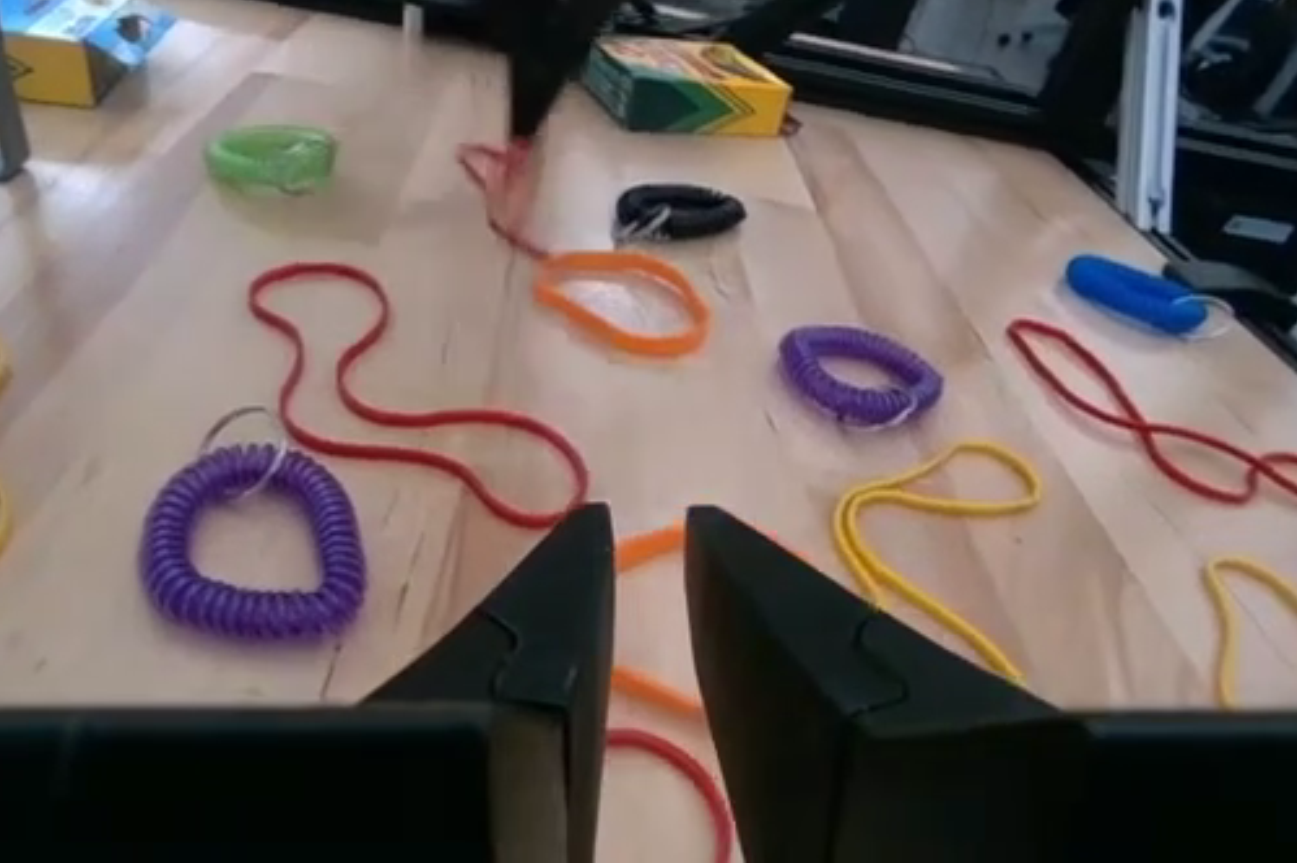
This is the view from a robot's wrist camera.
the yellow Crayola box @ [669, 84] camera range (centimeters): 42.7
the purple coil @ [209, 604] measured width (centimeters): 4.4
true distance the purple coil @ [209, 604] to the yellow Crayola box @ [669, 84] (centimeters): 35.0
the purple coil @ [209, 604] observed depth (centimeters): 16.6
